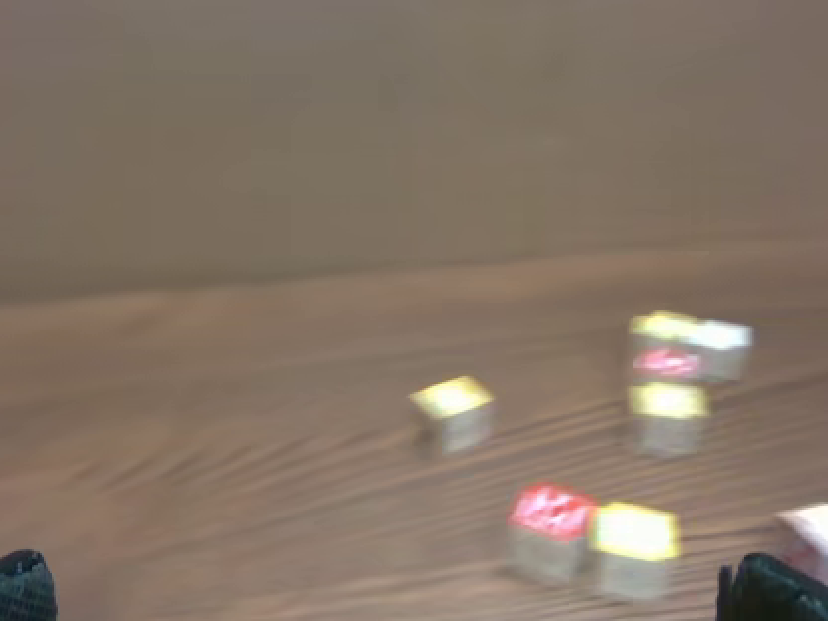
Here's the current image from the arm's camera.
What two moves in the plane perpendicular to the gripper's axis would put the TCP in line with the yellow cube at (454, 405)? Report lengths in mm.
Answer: Right: 44 mm; down: 122 mm
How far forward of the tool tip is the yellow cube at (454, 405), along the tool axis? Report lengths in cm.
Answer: 26.4 cm
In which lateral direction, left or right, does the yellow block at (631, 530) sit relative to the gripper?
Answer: Right
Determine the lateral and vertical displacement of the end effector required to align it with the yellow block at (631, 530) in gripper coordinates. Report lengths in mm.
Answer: Right: 116 mm; down: 129 mm
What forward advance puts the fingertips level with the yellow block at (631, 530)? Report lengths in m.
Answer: 0.161 m
